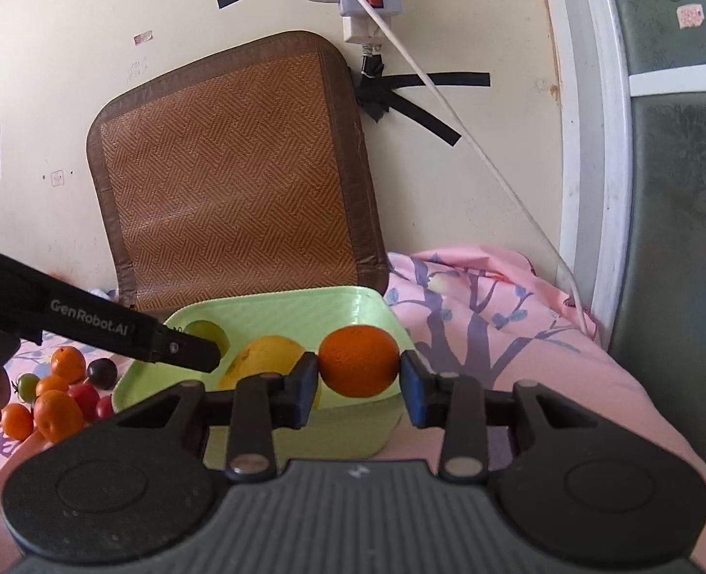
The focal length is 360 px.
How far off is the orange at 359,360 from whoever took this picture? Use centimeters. 13.4
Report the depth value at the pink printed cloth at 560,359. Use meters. 0.253
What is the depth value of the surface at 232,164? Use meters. 0.407
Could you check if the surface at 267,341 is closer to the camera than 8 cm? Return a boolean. false
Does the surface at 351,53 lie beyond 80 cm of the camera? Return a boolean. false
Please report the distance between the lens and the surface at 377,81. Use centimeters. 38.0
